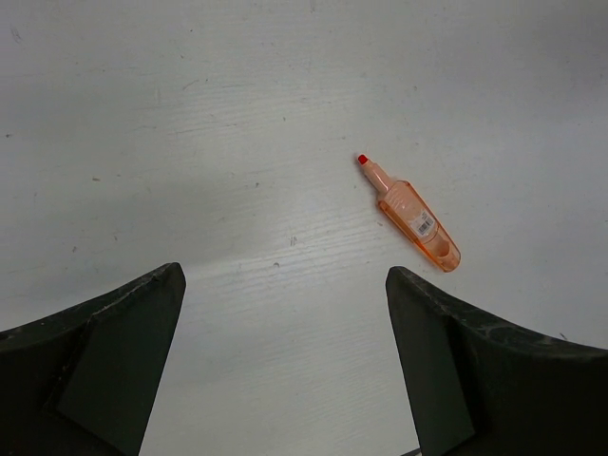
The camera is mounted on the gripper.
What's the distance to the orange marker from the camera position, in millimeters?
Close to 260 millimetres.
Before grasping the orange marker, does the gripper need to go left?
no
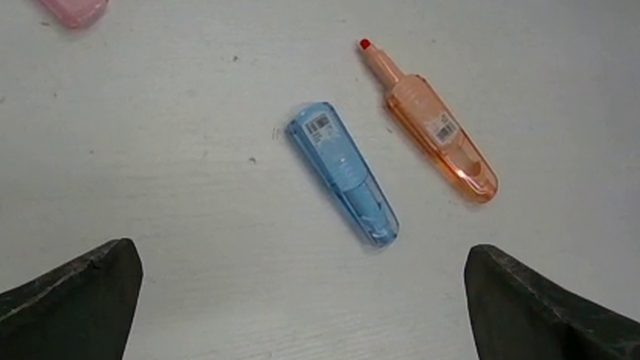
What's the distance to the blue marker at <318, 130> from the camera position, in millimeters?
Close to 315 millimetres.
Before grasping the orange marker at <413, 99>, does the gripper need to go left?
no
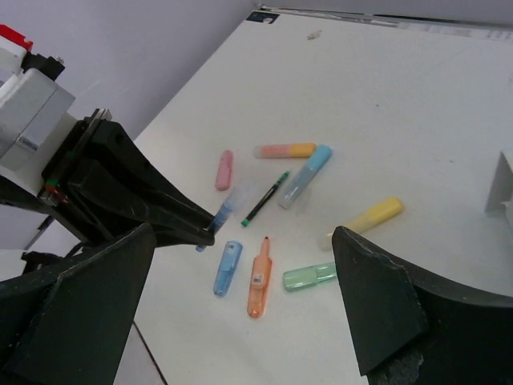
What's the distance to the blue marker at <232, 252> from the camera position, in millimeters?
Close to 486 millimetres.
Before grasping the blue marker at <232, 252>, does the gripper need to go left?
yes
